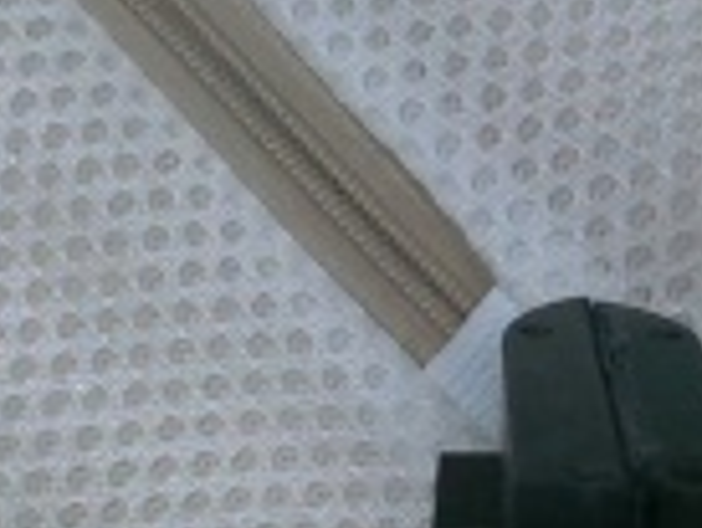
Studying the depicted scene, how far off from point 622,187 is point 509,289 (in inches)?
0.79

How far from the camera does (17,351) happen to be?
12.7 cm

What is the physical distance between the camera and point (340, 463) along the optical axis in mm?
98

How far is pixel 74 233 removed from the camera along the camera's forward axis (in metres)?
0.130

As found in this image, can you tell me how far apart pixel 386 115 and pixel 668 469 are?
6.4 cm

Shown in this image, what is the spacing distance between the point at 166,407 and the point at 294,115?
35 mm

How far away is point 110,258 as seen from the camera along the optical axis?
0.128 metres

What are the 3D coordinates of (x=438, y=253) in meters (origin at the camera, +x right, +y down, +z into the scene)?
(0.010, -0.001, 0.120)

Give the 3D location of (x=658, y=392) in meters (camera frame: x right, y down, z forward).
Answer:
(0.023, 0.010, 0.081)

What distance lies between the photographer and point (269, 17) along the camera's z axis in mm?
133

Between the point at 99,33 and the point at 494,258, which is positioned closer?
the point at 494,258

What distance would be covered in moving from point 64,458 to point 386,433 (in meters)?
0.042

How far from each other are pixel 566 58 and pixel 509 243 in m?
0.023

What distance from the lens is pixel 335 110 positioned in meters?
0.127

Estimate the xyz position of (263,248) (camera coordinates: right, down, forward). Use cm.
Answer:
(-0.9, -0.2, 12.4)

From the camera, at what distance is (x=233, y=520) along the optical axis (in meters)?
0.105

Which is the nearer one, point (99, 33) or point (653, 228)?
point (653, 228)

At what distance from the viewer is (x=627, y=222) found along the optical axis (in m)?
0.106

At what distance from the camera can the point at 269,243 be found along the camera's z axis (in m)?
0.124

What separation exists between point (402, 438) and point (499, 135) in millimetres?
40
